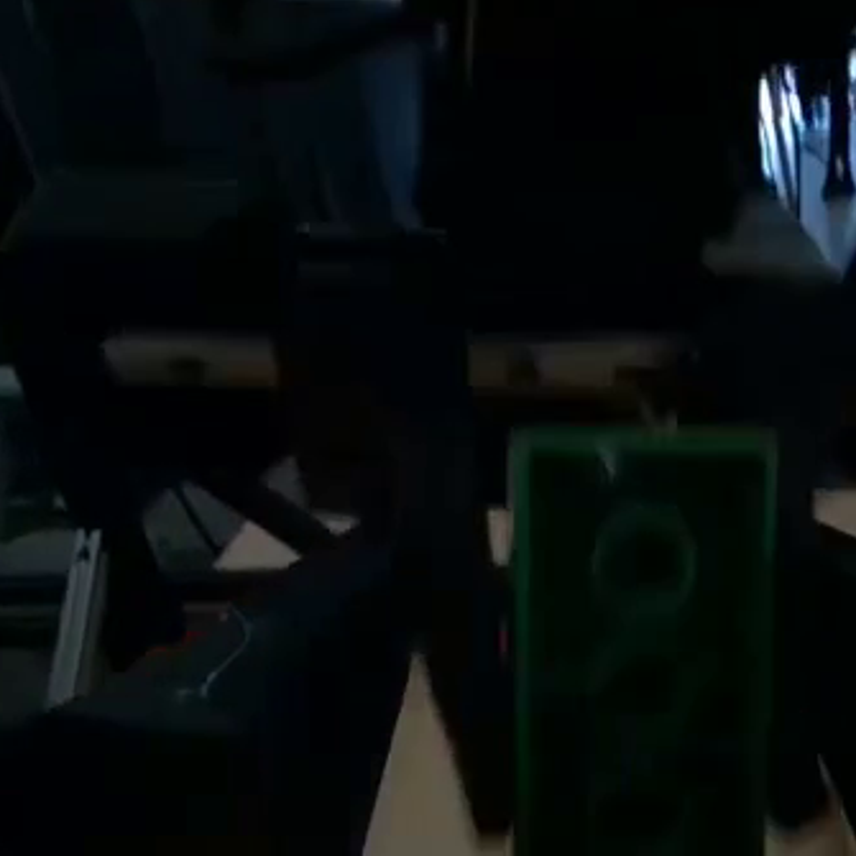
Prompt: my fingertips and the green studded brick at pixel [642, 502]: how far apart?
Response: 16 mm

